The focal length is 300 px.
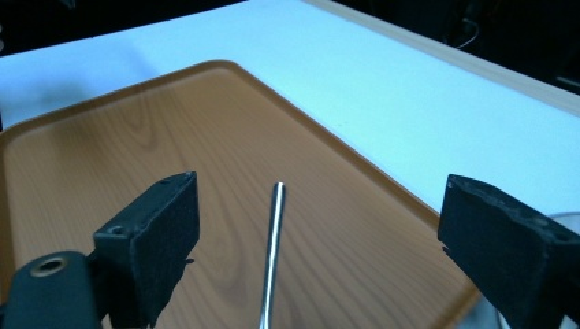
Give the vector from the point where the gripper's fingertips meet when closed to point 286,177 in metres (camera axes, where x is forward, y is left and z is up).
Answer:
(0.148, 0.011, -0.005)

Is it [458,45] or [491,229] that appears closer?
[491,229]

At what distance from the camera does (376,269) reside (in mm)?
200

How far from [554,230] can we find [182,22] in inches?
23.12

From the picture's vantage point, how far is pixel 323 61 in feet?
1.35

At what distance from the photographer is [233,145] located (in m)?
0.29

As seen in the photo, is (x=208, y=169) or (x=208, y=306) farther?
(x=208, y=169)

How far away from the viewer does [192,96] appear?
0.35m

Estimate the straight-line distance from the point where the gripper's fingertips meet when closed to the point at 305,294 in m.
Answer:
0.11

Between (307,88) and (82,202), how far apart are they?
259mm

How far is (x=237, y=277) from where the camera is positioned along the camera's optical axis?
20.0cm

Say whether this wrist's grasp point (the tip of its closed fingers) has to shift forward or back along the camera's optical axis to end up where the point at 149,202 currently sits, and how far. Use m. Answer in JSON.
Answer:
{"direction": "back", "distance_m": 0.038}

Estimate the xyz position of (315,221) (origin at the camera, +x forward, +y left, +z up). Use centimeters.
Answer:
(22.9, -2.0, -4.4)

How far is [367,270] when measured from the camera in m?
0.20

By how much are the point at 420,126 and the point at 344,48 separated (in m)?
0.19

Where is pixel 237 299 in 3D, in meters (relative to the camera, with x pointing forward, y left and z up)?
(0.190, 0.033, -0.086)

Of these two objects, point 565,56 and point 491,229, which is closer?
point 491,229

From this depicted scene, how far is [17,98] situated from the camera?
36.5 centimetres

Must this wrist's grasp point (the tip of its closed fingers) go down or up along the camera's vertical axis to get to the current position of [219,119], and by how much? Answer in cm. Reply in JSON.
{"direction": "up", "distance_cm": 5.4}

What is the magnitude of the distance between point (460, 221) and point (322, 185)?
0.553ft

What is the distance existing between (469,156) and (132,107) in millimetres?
361

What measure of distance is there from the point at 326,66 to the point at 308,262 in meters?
0.28

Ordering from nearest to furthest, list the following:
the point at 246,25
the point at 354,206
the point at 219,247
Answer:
the point at 219,247 → the point at 354,206 → the point at 246,25

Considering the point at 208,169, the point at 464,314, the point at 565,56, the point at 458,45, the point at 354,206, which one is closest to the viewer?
the point at 464,314

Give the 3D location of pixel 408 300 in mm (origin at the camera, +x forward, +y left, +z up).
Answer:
(186, -75, -86)

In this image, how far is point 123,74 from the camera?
0.40m

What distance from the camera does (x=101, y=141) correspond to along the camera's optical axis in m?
0.30
